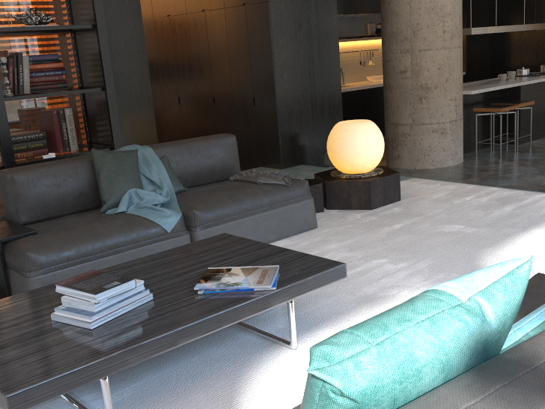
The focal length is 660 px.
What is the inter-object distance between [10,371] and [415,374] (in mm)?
1531

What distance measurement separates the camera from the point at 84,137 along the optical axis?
6.25 meters

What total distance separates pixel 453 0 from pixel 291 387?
720 cm

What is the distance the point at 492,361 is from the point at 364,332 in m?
0.26

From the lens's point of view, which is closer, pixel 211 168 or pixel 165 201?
pixel 165 201

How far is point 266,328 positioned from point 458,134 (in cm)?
659

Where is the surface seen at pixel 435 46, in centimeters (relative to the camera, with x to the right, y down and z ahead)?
(210, -203, 853)

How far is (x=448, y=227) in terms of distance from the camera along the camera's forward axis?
4.46 m

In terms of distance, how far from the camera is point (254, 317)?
10.5 feet

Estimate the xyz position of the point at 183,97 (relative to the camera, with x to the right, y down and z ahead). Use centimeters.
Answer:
(-110, -131, 827)

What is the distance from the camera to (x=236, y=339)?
297 centimetres

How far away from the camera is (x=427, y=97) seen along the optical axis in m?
8.68

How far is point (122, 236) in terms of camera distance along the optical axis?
3.73 m

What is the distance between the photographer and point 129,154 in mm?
4238

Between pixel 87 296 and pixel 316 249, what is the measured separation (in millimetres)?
1976

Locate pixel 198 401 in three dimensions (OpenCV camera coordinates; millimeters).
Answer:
(-274, 734, 2464)

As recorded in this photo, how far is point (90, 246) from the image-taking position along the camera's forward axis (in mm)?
3610

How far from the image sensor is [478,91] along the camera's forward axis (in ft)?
30.3

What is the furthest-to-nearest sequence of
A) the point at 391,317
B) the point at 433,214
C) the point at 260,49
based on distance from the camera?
the point at 260,49, the point at 433,214, the point at 391,317

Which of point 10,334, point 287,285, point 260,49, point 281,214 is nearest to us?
point 10,334

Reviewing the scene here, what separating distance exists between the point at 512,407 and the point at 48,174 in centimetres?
347

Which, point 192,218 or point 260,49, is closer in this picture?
point 192,218

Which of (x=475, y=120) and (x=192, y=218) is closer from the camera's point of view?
(x=192, y=218)
